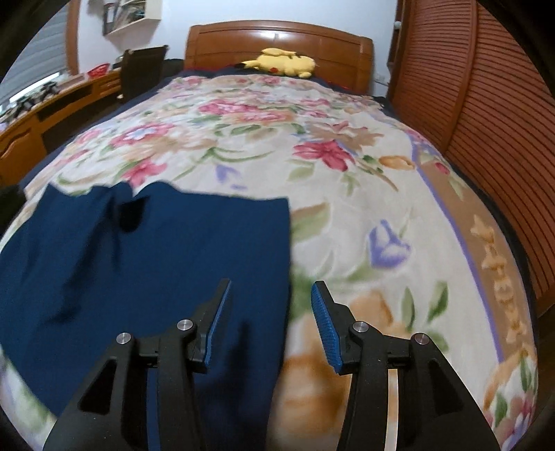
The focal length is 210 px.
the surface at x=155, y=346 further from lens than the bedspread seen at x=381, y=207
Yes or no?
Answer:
no
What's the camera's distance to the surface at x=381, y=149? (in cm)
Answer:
46.2 cm
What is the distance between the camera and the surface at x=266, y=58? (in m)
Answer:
1.075 m
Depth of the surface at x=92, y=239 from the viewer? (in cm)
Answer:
18.8 cm
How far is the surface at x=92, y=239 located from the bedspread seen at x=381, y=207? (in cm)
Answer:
41.9 cm
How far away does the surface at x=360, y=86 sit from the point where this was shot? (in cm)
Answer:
124.9 cm
